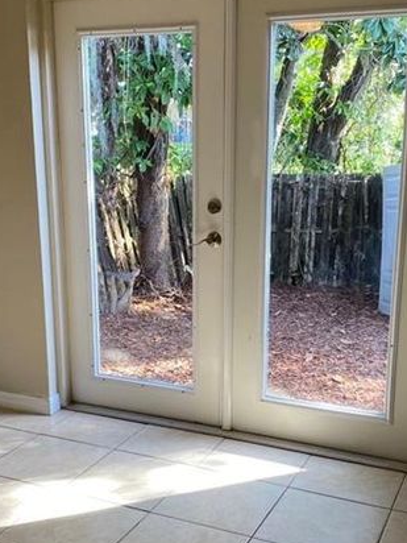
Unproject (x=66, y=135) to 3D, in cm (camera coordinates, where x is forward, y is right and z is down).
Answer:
(323, -61, -60)

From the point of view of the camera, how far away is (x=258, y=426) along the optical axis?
3.12m

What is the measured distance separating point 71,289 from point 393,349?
1496 mm

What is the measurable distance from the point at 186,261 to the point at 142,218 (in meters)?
0.28

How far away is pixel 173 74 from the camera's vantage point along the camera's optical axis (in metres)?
3.01

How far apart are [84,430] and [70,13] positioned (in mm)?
1808

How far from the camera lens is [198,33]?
9.58 feet

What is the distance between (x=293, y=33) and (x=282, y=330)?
118 cm

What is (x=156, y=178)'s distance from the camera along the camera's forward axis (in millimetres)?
3123

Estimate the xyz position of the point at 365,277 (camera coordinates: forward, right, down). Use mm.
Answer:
(2859, 644, 25)

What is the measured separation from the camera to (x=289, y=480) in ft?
8.98

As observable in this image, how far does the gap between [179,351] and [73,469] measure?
2.41 feet

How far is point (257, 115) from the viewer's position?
287 centimetres

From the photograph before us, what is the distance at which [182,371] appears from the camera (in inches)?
128

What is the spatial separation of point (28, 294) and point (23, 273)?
0.10 metres

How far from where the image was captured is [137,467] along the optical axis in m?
2.84

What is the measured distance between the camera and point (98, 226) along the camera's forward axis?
10.8ft

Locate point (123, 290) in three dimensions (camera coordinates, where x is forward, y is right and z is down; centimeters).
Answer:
(331, -37, 9)
